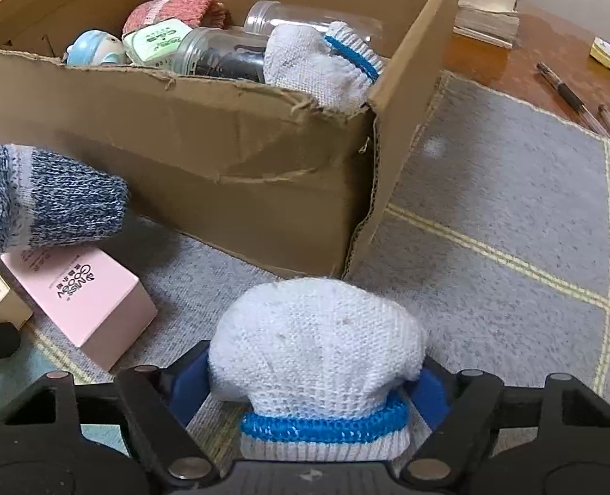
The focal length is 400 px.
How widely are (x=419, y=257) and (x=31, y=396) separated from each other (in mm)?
170

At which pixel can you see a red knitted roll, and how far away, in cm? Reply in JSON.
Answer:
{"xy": [175, 13], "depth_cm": 28.0}

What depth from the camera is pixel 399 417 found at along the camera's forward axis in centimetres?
10.6

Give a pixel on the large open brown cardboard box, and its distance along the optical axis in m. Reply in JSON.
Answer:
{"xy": [227, 168], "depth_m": 0.125}

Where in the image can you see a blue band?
[353, 57]

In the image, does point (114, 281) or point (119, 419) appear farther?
point (114, 281)

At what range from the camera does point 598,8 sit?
27.70 inches

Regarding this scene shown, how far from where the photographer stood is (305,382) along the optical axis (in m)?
0.104

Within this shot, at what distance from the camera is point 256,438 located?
10.0cm

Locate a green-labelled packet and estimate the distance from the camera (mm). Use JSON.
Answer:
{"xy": [159, 40], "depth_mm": 239}

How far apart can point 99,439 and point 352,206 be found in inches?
5.09

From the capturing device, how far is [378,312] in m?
0.113

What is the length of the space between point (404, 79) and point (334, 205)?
0.044 metres

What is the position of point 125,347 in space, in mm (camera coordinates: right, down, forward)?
(-78, 43, 161)

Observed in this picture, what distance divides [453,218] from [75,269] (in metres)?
0.185

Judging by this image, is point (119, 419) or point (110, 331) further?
point (110, 331)

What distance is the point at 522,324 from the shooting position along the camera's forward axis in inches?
6.66

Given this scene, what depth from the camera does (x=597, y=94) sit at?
30.1cm

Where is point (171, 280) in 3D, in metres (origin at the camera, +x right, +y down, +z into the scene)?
(-0.063, 0.015, 0.184)

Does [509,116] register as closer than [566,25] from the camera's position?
Yes

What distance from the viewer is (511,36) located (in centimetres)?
31.8
